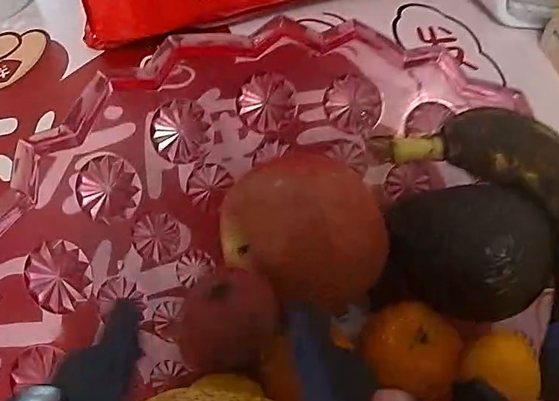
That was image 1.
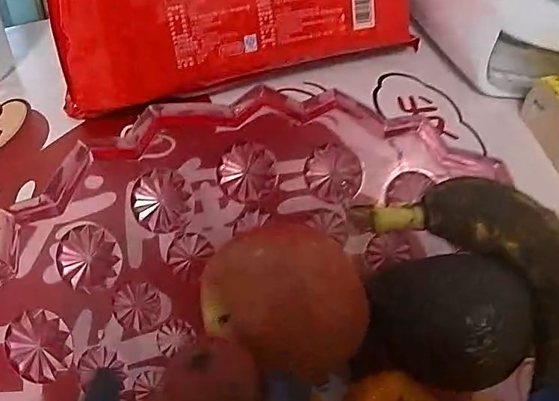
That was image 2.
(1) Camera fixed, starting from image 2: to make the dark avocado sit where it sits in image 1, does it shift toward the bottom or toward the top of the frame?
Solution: toward the top
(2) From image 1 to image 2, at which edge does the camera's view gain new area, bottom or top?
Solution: top
